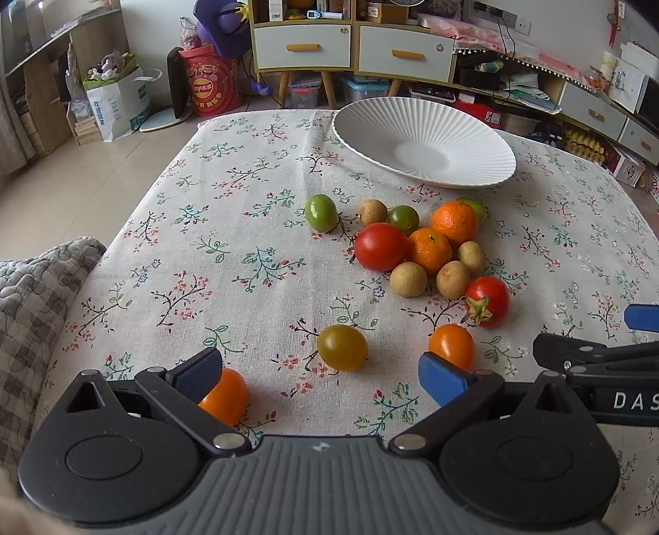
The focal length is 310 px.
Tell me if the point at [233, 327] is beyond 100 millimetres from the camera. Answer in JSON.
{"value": true}
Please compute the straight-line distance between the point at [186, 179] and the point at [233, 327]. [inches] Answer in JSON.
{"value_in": 8.2}
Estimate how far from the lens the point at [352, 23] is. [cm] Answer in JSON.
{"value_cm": 78.8}
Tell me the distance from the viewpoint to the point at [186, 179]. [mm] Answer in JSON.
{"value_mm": 317}
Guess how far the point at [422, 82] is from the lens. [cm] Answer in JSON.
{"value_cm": 100.0}
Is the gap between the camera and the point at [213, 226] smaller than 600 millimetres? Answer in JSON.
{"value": true}
